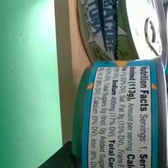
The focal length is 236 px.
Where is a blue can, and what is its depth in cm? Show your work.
Position in the image: (120, 144)
Endpoints: (72, 148), (166, 146)
Size in pixels = √((166 − 72)² + (148 − 146)²) = 94 px
Physical size ≈ 3.3 cm
Distance = focal length × physical size ÷ size in pixels = 236 × 3.3 ÷ 94 = 8.3 cm
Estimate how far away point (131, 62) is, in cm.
9.9
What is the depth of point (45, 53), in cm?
33.4
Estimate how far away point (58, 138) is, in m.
0.346
